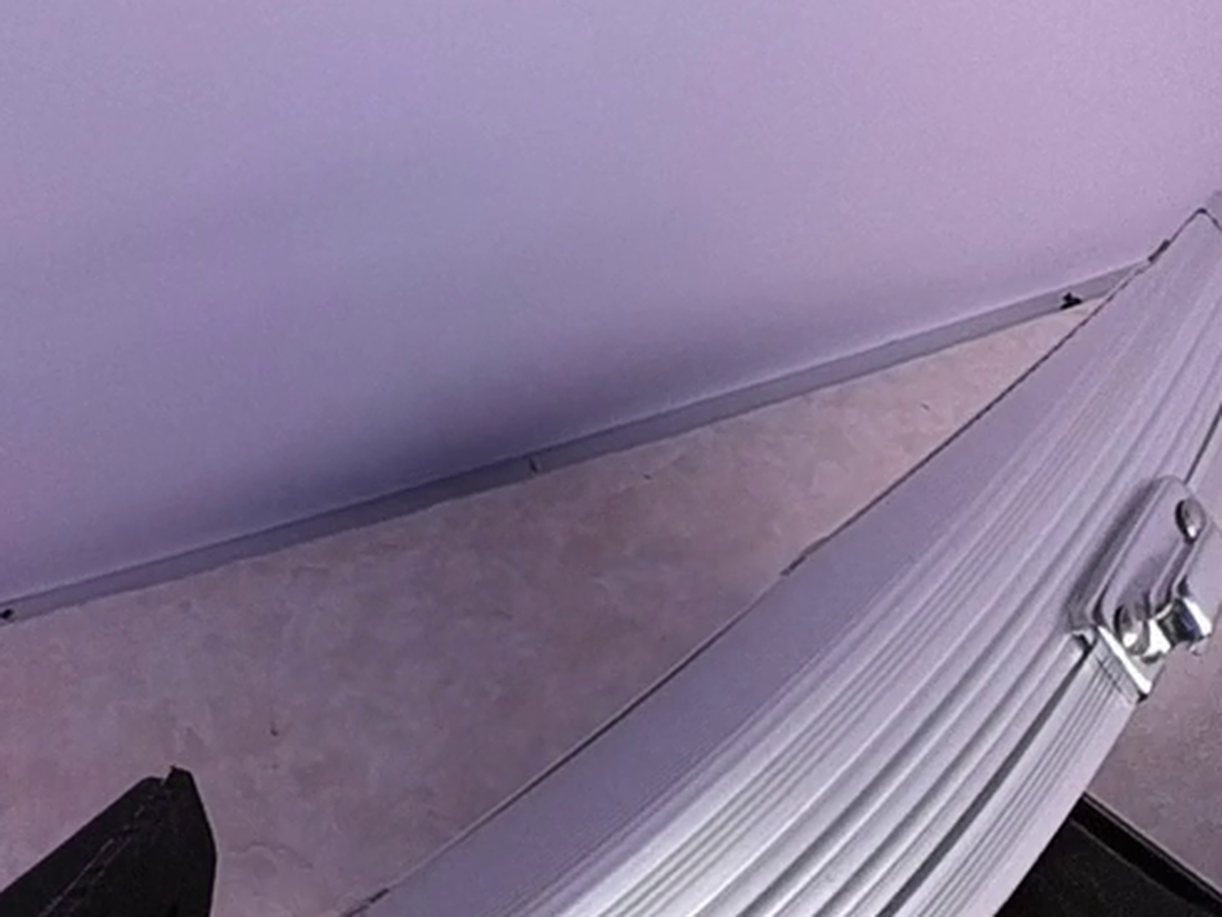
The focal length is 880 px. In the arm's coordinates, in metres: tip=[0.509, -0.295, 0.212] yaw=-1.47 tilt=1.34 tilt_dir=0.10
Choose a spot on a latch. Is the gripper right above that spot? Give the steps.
Latch: pixel (1158, 595)
Going straight down, the gripper lands: below the picture
Gap right in the picture: about 0.067 m
Gap up in the picture: about 0.006 m
Picture right, in the arm's axes = (cos(yaw), sin(yaw)) = (cos(-1.47), sin(-1.47)) = (0.101, -0.995)
Picture up, in the arm's axes = (-sin(yaw), cos(yaw)) = (0.995, 0.101)
Move = gap right * picture right + gap up * picture up = 0.067 * (0.101, -0.995) + 0.006 * (0.995, 0.101) = (0.013, -0.066) m
Goal = tip + move = (0.509, -0.295) + (0.013, -0.066) = (0.522, -0.361) m
Distance to move = sqrt(0.013^2 + (-0.066)^2) = 0.067 m
Lined up (within 0.02 m)? 0.067 >= 0.02, so no
